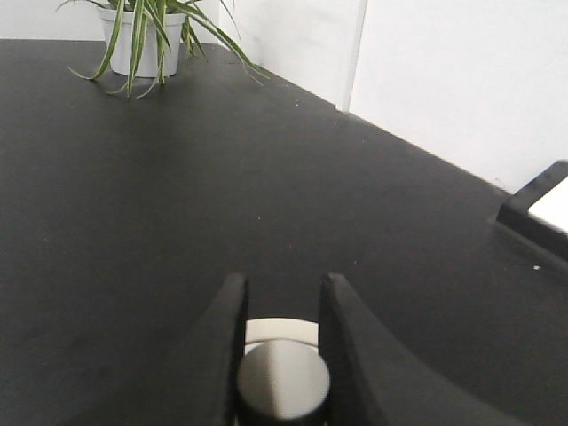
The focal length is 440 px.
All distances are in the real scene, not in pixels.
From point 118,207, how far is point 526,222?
44.0 cm

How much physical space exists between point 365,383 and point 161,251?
34.3 centimetres

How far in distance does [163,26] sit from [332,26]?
1.102 feet

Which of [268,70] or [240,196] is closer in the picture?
[240,196]

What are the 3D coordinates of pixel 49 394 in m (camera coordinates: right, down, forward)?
(-0.139, 0.115, 0.257)

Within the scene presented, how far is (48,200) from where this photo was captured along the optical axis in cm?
45.1

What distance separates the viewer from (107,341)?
29.7 centimetres

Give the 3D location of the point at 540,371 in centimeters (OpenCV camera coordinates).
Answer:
(18.3, 12.4, 31.4)

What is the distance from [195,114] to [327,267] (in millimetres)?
456

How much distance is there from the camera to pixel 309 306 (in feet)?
1.145

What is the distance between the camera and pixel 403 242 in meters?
0.451

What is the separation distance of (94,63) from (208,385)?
3.548 ft

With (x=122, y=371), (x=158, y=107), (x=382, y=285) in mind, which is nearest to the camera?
(x=122, y=371)

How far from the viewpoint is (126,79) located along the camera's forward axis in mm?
918

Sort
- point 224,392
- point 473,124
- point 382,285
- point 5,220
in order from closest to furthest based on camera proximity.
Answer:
point 224,392
point 382,285
point 5,220
point 473,124

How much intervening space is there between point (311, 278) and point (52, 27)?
1190 mm

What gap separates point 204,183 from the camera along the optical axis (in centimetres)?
52.2

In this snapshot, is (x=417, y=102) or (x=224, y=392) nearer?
(x=224, y=392)

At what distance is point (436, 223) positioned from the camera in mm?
496

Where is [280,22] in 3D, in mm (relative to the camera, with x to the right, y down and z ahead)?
(-13, -430, 1060)

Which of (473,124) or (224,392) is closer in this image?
(224,392)

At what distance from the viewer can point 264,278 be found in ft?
1.226

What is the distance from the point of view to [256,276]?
0.375 meters
